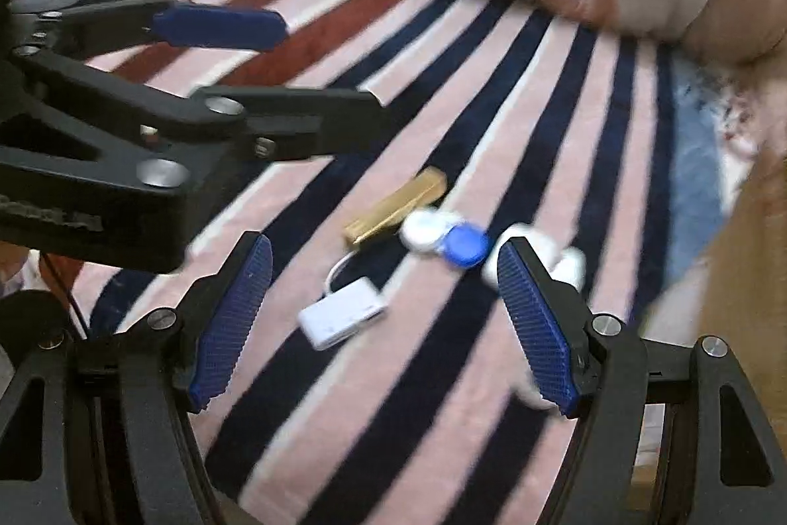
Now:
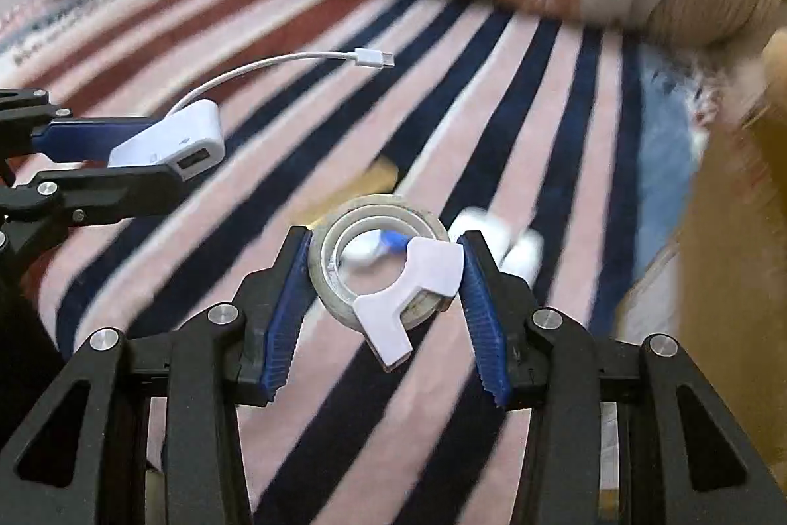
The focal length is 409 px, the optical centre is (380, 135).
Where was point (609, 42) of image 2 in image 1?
[645, 52]
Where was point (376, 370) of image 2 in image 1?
[429, 379]
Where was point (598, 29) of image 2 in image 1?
[634, 38]
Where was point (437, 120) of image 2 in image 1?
[482, 131]
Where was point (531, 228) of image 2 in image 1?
[573, 245]
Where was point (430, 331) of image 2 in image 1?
[478, 343]
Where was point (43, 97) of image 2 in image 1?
moved
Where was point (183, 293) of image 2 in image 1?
hidden
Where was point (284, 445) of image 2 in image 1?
[336, 454]
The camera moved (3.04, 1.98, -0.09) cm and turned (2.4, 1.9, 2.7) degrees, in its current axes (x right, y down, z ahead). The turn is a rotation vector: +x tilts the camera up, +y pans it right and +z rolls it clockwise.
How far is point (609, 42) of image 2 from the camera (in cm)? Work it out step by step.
In image 1: (645, 52)
Lens distortion: too large to triangulate
Depth ≈ 52.1 cm
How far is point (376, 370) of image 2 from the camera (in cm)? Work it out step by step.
In image 1: (429, 379)
Lens distortion: too large to triangulate
Depth ≈ 20.9 cm
